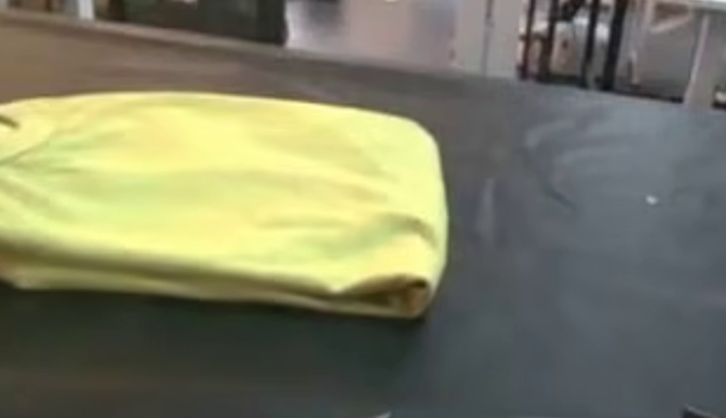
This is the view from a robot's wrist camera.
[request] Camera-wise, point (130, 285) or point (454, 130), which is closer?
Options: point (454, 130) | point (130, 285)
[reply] point (130, 285)
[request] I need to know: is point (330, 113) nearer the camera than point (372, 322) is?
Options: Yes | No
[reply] No
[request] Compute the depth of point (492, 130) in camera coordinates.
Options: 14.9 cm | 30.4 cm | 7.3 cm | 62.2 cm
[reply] 62.2 cm
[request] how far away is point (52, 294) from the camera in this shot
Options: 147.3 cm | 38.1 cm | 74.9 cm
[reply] 38.1 cm
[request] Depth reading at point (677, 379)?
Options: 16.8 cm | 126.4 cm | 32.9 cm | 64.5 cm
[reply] 32.9 cm
